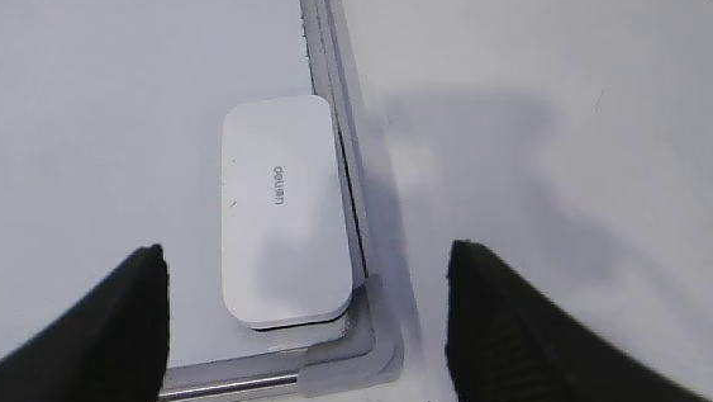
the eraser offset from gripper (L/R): left: 0.3 in
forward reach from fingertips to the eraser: 6.1 in
